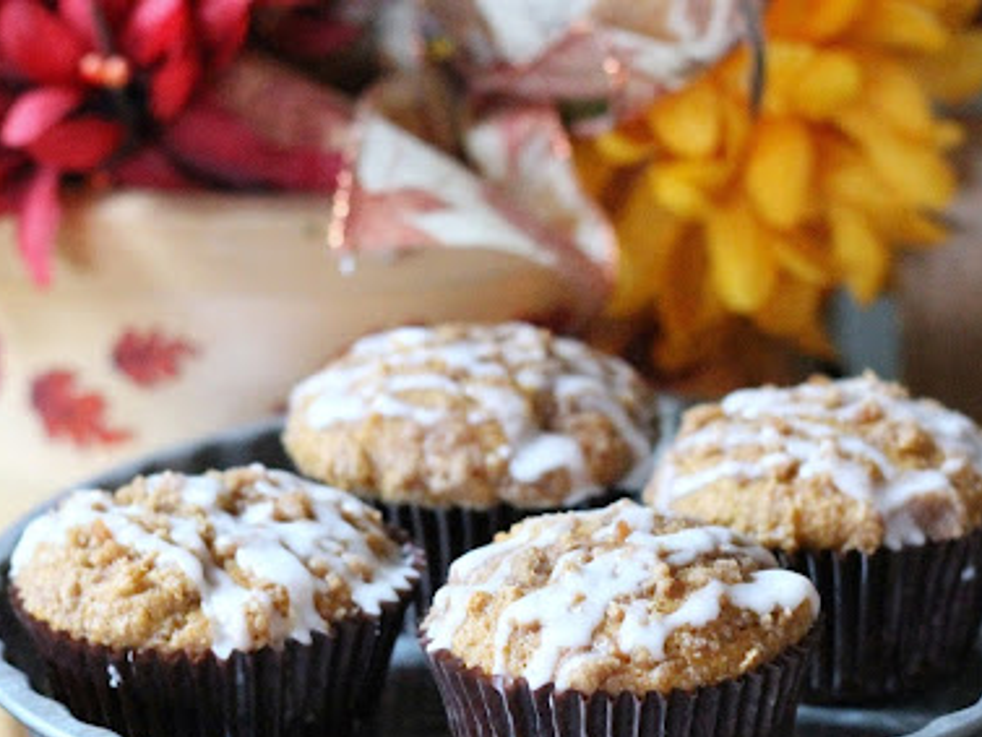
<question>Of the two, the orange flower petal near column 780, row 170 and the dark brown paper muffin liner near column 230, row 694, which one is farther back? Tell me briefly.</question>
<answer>The orange flower petal, by depth.</answer>
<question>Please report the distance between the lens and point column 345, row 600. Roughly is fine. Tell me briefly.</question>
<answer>Looks like 55 centimeters.</answer>
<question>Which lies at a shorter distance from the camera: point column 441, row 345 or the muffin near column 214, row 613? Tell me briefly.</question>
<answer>The muffin near column 214, row 613, it seems.</answer>
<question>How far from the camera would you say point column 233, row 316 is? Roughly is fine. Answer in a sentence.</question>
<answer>I'd say 66 centimeters.</answer>
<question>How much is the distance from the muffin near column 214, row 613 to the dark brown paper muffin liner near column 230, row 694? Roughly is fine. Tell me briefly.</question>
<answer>Close to 2 centimeters.</answer>
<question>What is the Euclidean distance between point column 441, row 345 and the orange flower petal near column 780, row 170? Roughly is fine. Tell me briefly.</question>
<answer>9 centimeters</answer>
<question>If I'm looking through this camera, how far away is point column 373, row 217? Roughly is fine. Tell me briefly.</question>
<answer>Depth: 64 centimeters.</answer>
